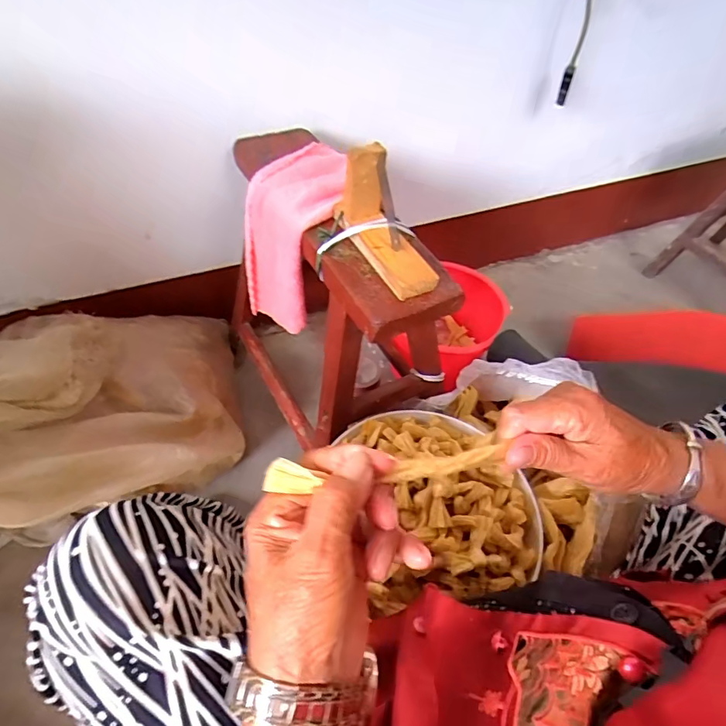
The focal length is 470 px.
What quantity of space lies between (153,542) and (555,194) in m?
1.170

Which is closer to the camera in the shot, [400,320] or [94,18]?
[400,320]

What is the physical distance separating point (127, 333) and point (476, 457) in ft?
2.090

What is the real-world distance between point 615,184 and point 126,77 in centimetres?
115.6

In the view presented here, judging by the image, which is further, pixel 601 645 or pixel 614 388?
pixel 614 388

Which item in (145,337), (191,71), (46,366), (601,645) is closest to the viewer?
(601,645)

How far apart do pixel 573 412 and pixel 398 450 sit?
27.2 cm

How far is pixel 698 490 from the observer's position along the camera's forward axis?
29.7 cm

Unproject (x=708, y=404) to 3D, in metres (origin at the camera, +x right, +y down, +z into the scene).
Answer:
(0.591, 0.071, 0.801)

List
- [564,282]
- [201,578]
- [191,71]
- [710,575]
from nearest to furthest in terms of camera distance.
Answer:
[201,578]
[710,575]
[191,71]
[564,282]

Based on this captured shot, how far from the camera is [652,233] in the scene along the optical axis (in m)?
1.459

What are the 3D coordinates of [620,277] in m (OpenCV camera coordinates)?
(0.722, -0.240, 1.314)

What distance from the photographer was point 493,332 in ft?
3.111

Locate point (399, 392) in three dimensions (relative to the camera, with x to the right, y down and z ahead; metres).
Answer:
(0.053, 0.041, 0.670)

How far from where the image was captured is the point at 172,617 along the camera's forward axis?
0.261 m

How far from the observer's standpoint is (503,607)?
0.348 m

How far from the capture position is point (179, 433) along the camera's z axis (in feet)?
2.256

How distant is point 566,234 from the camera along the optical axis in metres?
1.340

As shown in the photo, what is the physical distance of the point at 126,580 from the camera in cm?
26.0

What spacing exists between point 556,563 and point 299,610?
0.395 meters

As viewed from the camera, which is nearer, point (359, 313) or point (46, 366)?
point (359, 313)

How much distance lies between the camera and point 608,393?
33.15 inches

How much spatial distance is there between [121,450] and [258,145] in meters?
0.460
